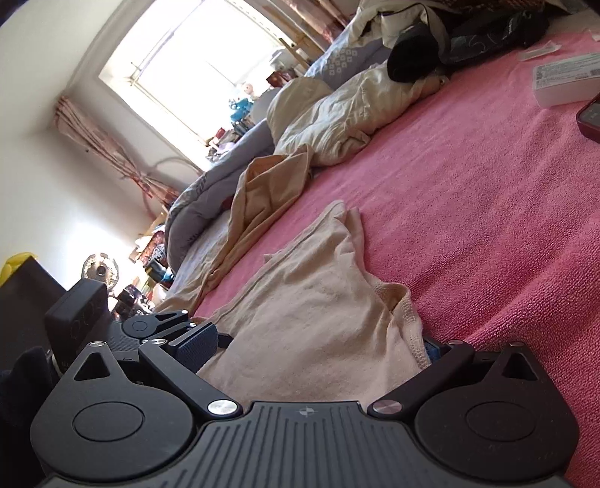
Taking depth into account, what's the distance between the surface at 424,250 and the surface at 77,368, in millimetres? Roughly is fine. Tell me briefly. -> ~191 millimeters
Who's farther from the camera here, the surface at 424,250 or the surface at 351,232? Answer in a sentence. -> The surface at 351,232 is the more distant one.
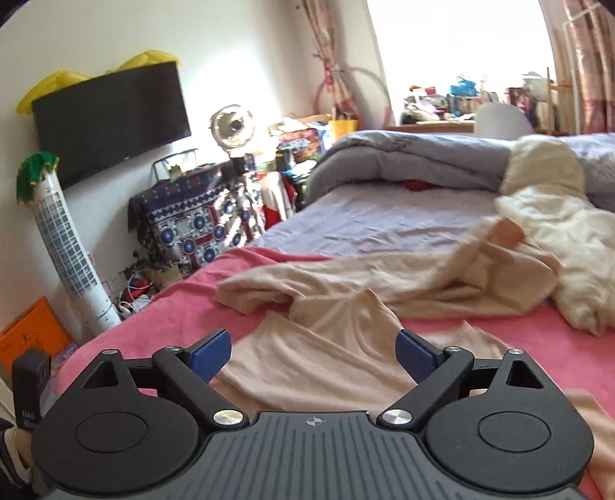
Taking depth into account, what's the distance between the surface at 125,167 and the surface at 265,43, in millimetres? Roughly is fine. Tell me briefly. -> ~1530 millimeters
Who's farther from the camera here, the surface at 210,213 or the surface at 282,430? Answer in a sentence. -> The surface at 210,213 is the more distant one.
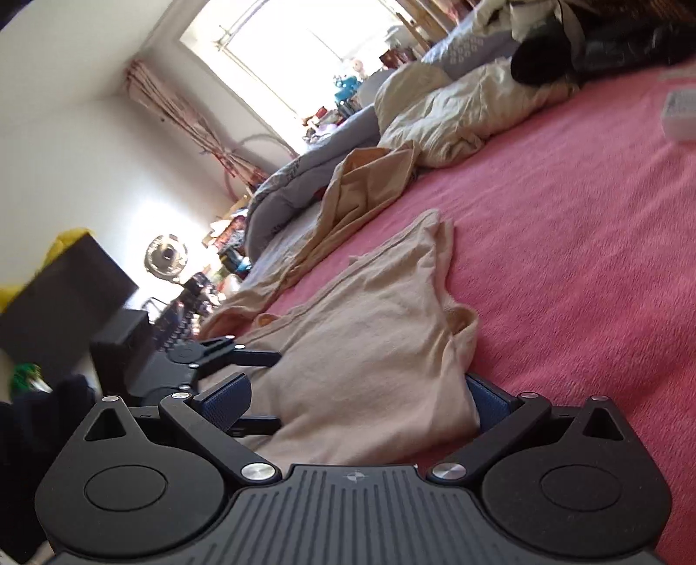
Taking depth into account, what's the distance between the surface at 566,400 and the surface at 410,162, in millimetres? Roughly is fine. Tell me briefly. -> ~481 millimeters
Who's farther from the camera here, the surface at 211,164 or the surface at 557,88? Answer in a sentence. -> The surface at 211,164 is the more distant one.
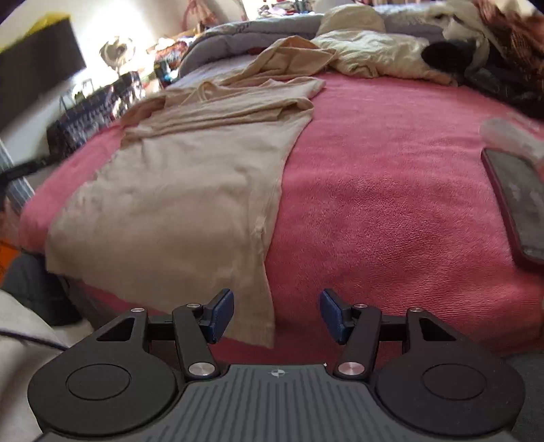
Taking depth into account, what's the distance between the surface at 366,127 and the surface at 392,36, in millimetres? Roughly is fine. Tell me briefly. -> ~603 millimeters
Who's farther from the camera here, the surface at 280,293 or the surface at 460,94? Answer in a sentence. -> The surface at 460,94 is the more distant one.
